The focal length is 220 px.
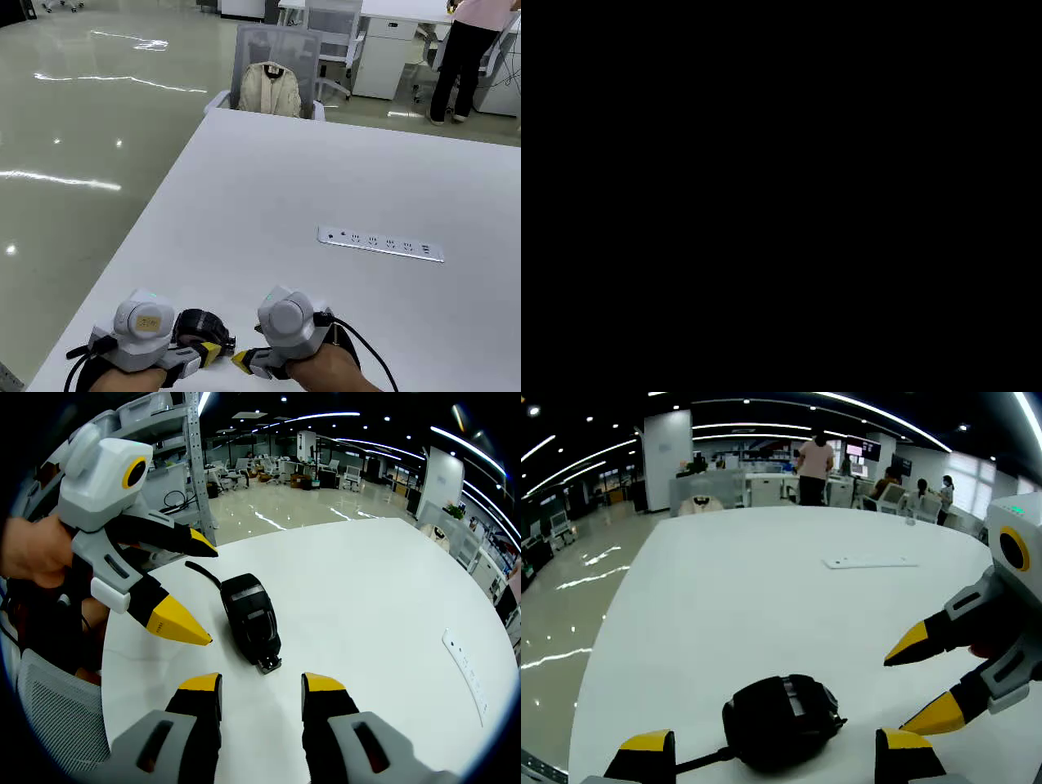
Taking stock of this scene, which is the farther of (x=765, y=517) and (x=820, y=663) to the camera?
(x=765, y=517)

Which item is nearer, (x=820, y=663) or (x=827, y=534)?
(x=820, y=663)

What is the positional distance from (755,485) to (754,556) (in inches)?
120.20

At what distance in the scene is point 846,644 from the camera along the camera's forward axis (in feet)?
0.936

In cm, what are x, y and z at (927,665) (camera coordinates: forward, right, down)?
(25.5, 21.0, 10.2)

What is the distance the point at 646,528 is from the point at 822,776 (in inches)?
161.20

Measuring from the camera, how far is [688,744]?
0.531 feet

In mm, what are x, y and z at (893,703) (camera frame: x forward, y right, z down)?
(208, 131, 128)

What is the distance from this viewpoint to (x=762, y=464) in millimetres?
4594

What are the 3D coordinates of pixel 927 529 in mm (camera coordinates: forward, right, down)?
(1009, 789, -355)

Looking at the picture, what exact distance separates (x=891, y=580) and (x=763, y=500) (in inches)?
123.77

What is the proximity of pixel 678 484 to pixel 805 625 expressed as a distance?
4.816ft

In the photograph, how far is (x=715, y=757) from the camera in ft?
0.502

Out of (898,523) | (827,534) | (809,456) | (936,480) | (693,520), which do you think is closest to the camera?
(827,534)

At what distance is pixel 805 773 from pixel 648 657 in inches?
9.15

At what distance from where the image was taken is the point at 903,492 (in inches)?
112.22

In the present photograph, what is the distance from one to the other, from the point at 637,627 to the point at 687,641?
10.1cm

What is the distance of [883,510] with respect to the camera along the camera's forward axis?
9.602 feet

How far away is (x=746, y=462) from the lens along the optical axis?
4.889 m

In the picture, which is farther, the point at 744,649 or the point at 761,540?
the point at 761,540

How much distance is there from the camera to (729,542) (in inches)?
22.00

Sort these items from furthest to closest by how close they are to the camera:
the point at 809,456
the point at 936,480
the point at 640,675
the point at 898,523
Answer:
the point at 936,480 → the point at 809,456 → the point at 898,523 → the point at 640,675

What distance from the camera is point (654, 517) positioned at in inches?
148.91
